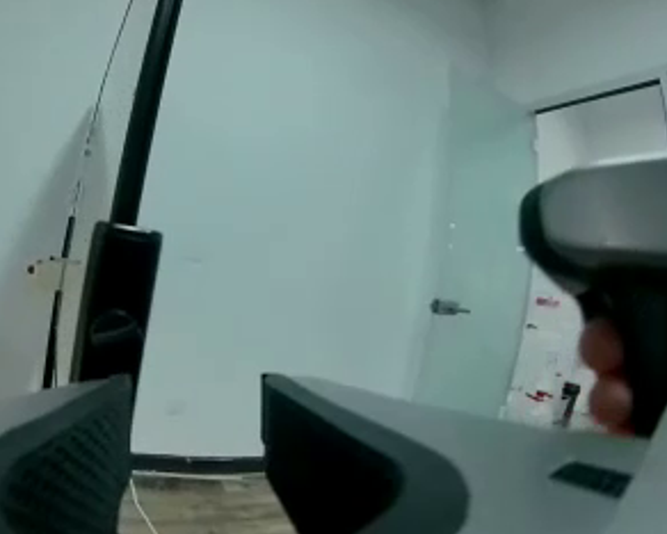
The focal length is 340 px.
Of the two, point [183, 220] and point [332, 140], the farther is point [332, 140].
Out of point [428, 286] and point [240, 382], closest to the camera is point [240, 382].
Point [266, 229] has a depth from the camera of 1.54 m.
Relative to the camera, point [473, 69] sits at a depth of 2.29 m.
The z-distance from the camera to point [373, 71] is 1.80 m.
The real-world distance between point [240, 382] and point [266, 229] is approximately 0.72 m.
